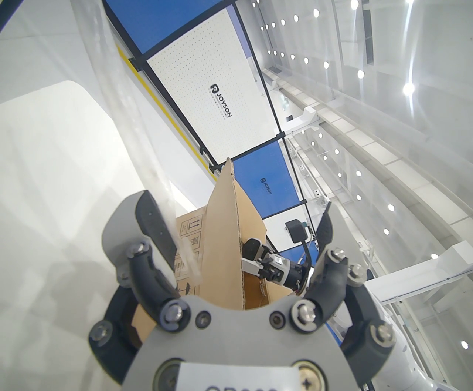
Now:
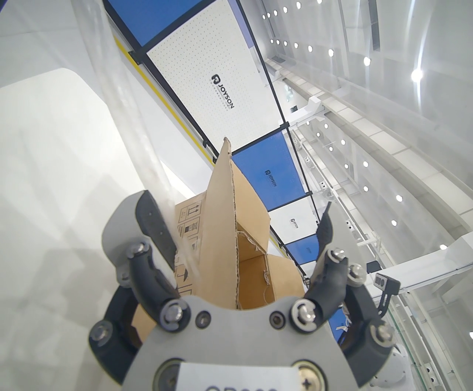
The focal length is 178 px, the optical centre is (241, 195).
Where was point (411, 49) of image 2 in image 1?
[404, 63]
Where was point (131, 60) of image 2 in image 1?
[132, 67]
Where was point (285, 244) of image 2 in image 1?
[279, 252]
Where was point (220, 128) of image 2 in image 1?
[217, 136]
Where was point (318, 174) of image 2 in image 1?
[312, 182]
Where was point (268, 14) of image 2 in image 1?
[266, 26]
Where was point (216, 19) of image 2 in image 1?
[216, 31]
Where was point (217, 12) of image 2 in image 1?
[217, 24]
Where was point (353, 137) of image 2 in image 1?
[346, 147]
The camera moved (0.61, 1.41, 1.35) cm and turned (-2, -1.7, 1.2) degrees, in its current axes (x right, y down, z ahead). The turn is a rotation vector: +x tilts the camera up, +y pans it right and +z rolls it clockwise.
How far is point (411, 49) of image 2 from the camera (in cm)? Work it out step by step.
In image 1: (404, 63)
Lens distortion: too large to triangulate
Depth by eye: about 458.7 cm
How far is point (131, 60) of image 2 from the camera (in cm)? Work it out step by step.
In image 1: (132, 67)
Lens distortion: too large to triangulate
Depth by eye: about 163.9 cm
